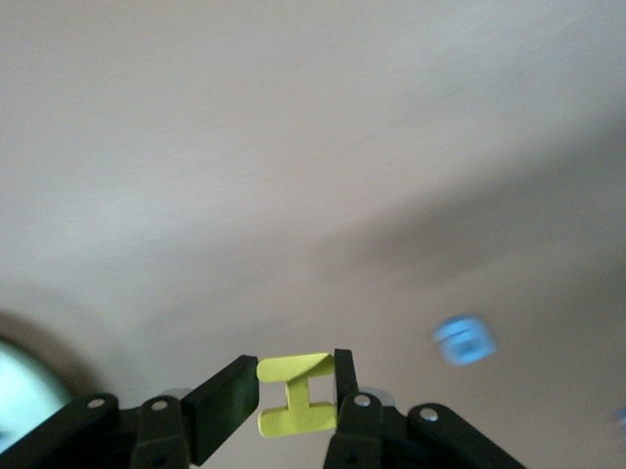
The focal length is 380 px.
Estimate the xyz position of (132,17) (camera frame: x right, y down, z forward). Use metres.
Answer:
(-0.110, -0.133, 0.225)

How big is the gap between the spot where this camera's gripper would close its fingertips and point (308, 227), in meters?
0.110

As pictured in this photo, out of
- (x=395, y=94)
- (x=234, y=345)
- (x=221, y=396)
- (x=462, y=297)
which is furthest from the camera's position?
(x=234, y=345)

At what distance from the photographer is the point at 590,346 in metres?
0.257

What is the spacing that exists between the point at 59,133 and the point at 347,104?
0.188 meters

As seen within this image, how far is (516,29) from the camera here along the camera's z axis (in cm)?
21.4

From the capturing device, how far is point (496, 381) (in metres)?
0.268

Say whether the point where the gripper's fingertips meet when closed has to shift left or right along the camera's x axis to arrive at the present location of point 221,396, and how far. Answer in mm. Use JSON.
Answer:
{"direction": "left", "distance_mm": 20}

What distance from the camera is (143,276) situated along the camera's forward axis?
26.6 centimetres

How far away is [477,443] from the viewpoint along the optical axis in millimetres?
96

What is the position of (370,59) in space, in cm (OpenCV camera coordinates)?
(3.2, -10.6, 22.2)

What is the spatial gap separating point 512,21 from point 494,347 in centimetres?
20.5

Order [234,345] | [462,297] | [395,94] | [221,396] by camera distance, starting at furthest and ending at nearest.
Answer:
[234,345] → [462,297] → [395,94] → [221,396]

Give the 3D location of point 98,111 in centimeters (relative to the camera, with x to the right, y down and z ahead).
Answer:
(-13.9, -8.1, 24.0)

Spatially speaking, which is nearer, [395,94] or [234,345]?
[395,94]

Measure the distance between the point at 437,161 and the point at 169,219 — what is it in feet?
0.584

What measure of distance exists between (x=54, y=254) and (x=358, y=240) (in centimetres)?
21.4

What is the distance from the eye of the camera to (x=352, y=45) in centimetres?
22.1

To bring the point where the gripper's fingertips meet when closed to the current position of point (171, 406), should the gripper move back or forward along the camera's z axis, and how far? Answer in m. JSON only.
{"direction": "back", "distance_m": 0.056}

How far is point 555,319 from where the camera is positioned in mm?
254

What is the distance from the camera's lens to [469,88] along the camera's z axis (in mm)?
223

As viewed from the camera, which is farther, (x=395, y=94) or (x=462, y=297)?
(x=462, y=297)

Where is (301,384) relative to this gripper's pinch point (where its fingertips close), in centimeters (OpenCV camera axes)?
(0.5, -0.5, -1.7)

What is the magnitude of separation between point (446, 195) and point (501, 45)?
0.297ft

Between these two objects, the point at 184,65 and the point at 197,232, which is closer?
the point at 184,65

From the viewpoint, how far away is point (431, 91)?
22.4 centimetres

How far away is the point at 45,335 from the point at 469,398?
31.8cm
